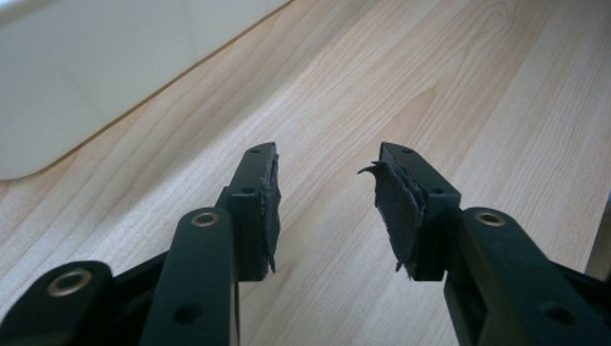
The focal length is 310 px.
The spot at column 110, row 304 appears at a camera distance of 60 mm.
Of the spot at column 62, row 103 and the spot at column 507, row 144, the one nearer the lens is the spot at column 62, row 103.
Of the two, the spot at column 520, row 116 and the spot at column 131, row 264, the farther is the spot at column 520, row 116.
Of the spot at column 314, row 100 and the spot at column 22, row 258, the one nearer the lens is the spot at column 22, row 258.
